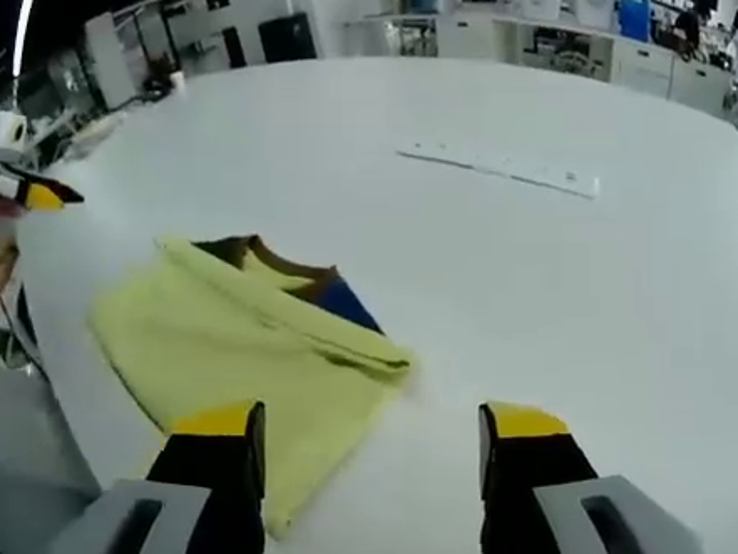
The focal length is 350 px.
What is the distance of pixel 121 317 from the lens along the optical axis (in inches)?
14.22

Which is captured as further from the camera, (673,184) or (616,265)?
(673,184)

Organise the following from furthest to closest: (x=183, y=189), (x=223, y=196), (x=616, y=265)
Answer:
(x=183, y=189) → (x=223, y=196) → (x=616, y=265)

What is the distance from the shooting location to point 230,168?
583 millimetres

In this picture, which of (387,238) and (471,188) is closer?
(387,238)

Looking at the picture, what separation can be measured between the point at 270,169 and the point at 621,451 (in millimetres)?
585

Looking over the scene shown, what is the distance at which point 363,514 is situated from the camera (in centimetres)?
20.0

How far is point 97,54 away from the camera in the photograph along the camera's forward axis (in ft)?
11.716

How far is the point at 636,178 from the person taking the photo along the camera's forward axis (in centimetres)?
39.4

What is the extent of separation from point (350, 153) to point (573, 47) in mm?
4629

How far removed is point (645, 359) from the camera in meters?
0.230

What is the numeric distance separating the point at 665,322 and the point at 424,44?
14.157 feet

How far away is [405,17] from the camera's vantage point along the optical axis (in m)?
1.934

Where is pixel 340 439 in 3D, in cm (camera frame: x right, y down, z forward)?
(-2.1, 11.9, 24.1)

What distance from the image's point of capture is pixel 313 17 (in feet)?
7.367

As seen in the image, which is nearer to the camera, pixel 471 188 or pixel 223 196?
pixel 471 188

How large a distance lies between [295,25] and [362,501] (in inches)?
114.78

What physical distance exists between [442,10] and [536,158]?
6.655ft

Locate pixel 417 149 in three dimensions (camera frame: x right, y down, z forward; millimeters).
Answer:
(75, -194, 516)

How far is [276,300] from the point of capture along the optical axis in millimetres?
335

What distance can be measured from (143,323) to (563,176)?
1.850ft

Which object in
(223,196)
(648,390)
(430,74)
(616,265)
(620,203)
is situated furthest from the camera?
(430,74)

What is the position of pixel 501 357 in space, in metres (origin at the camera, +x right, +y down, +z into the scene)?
(0.105, 0.066, 0.266)
